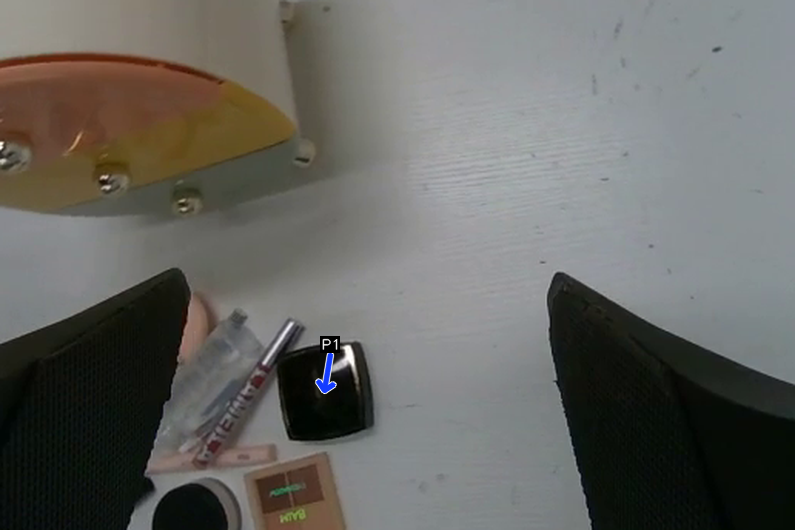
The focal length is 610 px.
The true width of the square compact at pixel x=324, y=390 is 70 mm.
